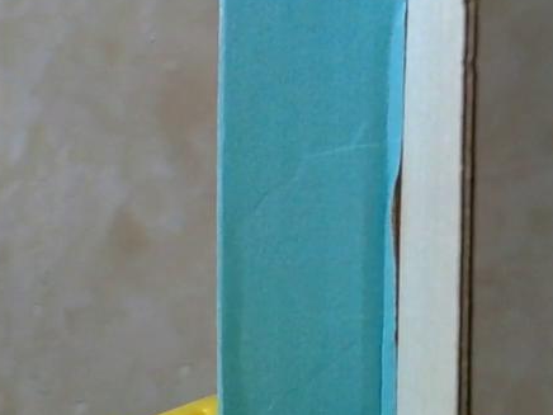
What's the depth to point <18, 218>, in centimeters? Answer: about 25.9 centimeters
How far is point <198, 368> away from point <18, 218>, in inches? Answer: about 4.7 inches
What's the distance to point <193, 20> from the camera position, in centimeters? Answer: about 27.6 centimeters
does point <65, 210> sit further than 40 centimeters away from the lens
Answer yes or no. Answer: no
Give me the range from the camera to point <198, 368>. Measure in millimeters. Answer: about 268 millimeters
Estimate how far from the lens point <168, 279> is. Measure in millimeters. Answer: about 268 millimeters
